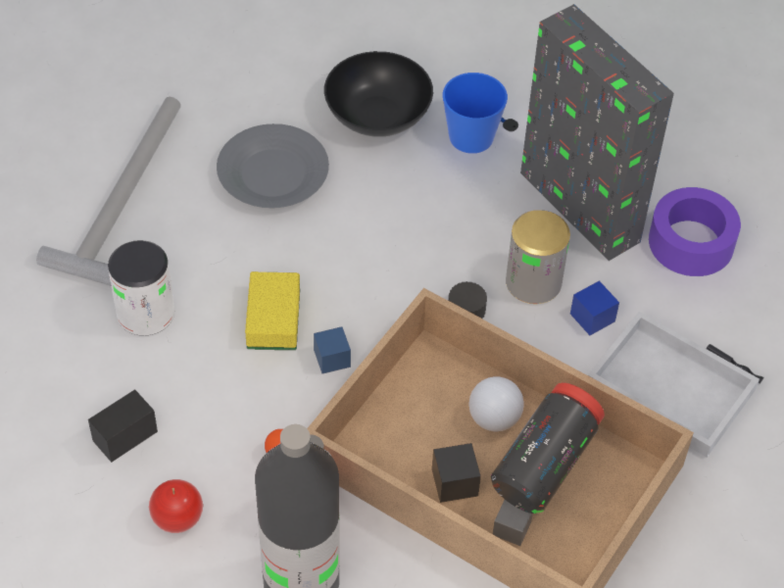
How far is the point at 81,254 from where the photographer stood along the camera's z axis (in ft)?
7.166

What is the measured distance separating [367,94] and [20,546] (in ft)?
2.727

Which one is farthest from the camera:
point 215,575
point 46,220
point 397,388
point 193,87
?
point 193,87

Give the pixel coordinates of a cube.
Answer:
(594, 308)

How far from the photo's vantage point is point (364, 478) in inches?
77.15

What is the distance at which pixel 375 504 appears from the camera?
6.521ft

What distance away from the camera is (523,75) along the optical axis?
95.82 inches

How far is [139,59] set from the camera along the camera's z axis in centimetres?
243.6

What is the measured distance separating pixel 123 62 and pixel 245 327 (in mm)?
540

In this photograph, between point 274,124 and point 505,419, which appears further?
point 274,124

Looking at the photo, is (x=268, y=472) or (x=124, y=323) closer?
(x=268, y=472)

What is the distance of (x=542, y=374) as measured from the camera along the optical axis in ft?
6.773

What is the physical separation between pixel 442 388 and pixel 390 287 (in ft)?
0.567

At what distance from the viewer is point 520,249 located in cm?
210.6

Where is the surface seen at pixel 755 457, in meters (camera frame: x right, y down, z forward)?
(0.444, 0.199, 2.050)

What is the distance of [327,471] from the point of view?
5.676 ft

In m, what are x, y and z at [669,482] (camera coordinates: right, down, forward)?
(0.332, 0.226, 2.005)

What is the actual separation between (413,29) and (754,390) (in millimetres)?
768
